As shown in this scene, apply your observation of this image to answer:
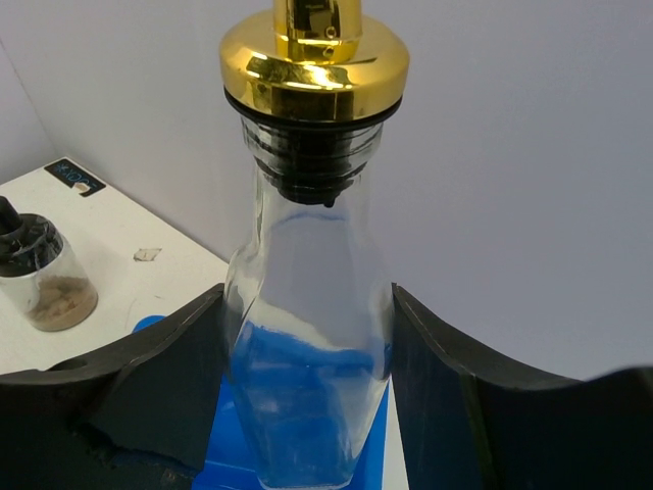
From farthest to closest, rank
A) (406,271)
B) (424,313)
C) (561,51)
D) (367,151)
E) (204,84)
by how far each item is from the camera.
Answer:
(204,84) → (406,271) → (561,51) → (424,313) → (367,151)

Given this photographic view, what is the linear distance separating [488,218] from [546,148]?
0.179 feet

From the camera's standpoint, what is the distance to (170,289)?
1.460ft

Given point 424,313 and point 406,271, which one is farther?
point 406,271

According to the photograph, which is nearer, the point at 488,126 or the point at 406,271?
the point at 488,126

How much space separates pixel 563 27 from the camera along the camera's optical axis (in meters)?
0.169

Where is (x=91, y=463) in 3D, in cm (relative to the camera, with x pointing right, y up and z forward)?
(-3.8, -3.5, 6.4)

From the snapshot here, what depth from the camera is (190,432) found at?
0.104 metres

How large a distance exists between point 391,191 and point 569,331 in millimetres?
146

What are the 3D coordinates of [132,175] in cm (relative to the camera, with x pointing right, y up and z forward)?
(-25.3, 9.9, 51.5)

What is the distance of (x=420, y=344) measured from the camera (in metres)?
0.097

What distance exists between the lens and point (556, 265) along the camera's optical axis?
0.233m

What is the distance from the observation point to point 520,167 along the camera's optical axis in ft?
0.702

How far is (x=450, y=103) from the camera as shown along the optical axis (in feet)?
0.713

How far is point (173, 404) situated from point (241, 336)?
0.033 m

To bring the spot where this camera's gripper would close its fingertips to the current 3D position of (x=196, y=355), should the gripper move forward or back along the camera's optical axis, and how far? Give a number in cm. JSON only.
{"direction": "back", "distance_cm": 4.1}

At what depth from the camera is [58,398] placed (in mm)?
53

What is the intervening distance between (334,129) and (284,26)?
0.019 meters

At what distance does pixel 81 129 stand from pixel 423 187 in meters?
0.490

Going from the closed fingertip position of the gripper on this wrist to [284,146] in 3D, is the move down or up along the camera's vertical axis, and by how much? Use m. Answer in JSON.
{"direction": "up", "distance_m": 0.037}

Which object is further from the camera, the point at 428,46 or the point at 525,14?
the point at 428,46

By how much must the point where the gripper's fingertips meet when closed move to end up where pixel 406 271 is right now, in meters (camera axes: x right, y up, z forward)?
(0.068, 0.001, 0.161)

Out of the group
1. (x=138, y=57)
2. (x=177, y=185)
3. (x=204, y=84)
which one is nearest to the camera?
(x=204, y=84)

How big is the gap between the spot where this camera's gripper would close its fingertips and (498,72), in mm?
145

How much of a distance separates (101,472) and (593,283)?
248 mm

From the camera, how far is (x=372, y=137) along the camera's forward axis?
0.082 m

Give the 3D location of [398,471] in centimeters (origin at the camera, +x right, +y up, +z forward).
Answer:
(5.9, -18.2, 32.8)
